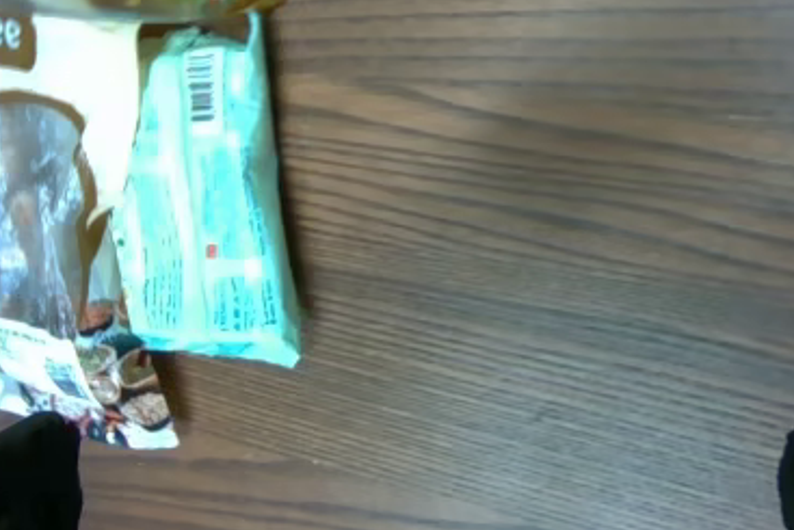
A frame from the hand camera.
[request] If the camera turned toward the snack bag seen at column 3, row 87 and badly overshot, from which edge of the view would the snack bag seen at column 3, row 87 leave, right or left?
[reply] Right.
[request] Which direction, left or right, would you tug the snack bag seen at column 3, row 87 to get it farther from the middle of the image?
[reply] Left.
